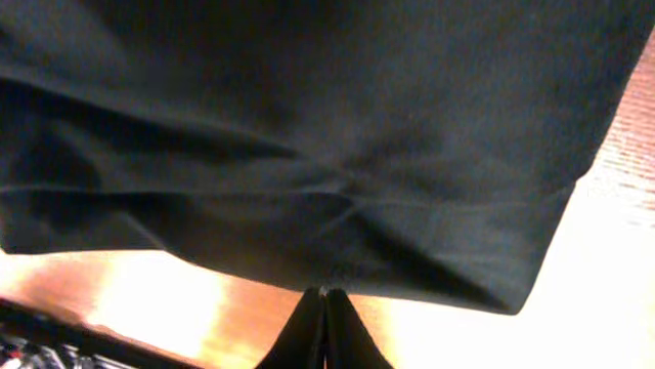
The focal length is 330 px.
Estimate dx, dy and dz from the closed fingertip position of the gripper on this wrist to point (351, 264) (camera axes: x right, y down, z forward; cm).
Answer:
(1.7, 1.5, 10.7)

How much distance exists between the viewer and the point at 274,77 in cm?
16.0

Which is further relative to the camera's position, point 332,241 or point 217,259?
point 217,259

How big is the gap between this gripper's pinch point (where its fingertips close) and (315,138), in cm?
9.5

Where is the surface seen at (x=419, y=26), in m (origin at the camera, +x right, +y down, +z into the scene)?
(0.039, -0.065, 0.136)

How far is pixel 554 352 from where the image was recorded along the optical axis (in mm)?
227

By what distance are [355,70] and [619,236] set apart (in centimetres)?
16.2

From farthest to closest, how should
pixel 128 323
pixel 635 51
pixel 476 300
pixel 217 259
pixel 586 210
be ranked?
pixel 128 323 > pixel 217 259 > pixel 476 300 > pixel 586 210 > pixel 635 51

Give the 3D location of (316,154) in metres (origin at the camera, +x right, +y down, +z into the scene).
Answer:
(-0.004, -0.015, 0.174)

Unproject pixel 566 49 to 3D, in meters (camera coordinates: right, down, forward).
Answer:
(0.096, -0.053, 0.130)

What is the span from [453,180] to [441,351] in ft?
0.53

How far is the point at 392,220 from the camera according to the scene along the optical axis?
186mm

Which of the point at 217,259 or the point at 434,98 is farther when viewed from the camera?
the point at 217,259

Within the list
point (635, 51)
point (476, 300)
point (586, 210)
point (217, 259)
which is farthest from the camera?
point (217, 259)

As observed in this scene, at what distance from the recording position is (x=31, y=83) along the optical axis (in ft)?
0.64

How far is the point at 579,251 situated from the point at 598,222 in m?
0.02

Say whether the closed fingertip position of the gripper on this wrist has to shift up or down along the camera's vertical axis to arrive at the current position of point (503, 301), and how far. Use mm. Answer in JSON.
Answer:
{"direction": "down", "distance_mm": 34}

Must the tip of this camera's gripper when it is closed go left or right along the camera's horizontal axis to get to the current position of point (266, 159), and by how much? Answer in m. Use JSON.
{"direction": "left", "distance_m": 0.032}

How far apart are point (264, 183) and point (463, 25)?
125 mm

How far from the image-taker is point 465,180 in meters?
0.16

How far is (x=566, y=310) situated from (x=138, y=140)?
0.28m

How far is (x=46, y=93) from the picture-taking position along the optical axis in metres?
0.20

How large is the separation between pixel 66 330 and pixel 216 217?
340mm

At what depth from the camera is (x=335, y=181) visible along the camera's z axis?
180mm

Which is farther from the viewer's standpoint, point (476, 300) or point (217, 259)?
point (217, 259)

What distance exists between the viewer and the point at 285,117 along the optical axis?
0.553 feet

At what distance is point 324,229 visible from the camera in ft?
0.65
